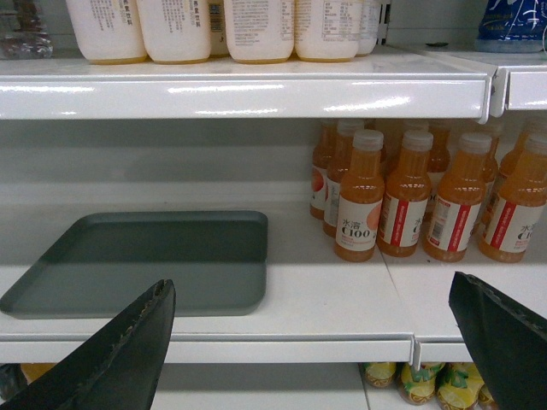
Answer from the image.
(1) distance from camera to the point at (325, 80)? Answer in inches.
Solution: 10.6 in
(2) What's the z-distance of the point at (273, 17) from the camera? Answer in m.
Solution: 0.303 m
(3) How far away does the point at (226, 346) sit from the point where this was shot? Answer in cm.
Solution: 40.2 cm
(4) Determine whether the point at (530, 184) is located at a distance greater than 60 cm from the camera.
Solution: No
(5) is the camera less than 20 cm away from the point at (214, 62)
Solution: No
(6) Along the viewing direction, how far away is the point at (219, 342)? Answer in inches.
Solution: 16.1 in
